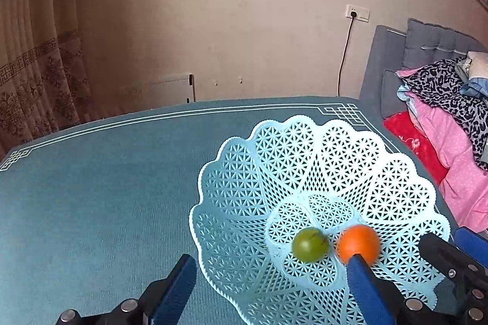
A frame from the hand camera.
**The green fruit at (309, 245) width?**
3.0 cm

**Which is farther away in this picture, the light blue basket or the large orange fruit at (360, 239)?**
the light blue basket

